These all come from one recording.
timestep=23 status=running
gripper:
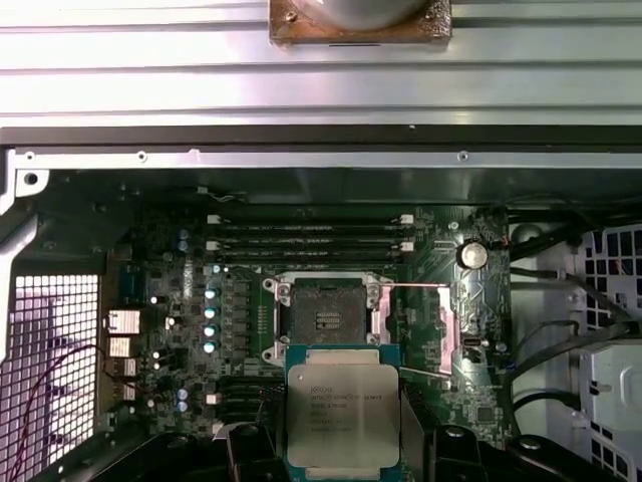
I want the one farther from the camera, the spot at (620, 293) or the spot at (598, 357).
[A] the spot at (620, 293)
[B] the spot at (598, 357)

[A]

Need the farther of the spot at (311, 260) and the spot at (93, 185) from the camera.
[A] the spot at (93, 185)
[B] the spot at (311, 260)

[B]

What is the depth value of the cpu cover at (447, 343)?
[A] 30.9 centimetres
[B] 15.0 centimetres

[A]

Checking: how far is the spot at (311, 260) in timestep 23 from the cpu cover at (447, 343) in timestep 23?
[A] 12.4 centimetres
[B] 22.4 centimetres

[A]

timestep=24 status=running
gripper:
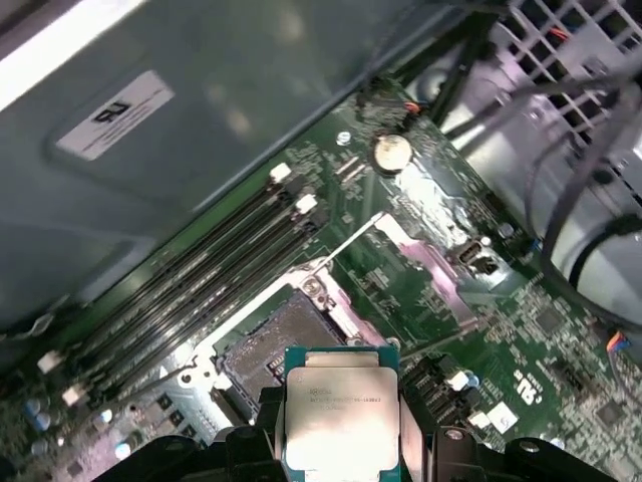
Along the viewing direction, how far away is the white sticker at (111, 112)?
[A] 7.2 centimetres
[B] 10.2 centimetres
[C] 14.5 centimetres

[B]

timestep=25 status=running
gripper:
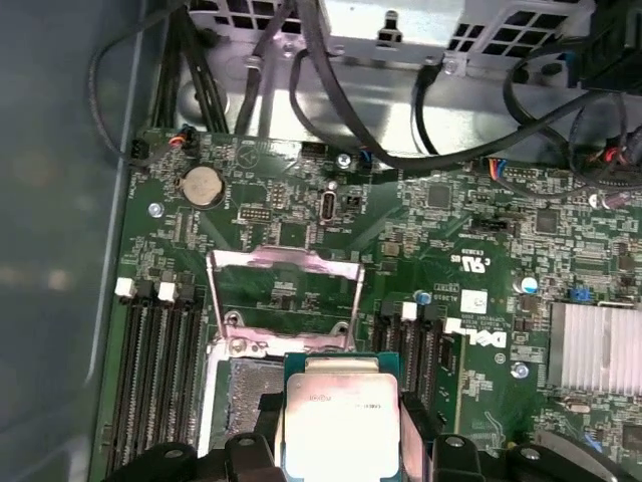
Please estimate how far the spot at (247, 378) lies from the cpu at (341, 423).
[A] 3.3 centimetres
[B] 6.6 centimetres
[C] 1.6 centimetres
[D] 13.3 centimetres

[B]

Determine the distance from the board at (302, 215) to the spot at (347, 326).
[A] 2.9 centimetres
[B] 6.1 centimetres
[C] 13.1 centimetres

[B]

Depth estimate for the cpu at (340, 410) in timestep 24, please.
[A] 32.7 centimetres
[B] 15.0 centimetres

[B]

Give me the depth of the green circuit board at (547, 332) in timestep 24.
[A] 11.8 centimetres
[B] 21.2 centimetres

[B]

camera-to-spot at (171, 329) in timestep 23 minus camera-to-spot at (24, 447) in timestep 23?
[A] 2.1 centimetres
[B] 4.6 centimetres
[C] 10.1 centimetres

[C]

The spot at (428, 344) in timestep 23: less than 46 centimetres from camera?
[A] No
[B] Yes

[B]

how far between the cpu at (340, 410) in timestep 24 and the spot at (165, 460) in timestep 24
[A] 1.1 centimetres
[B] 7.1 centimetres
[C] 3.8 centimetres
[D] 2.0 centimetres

[B]

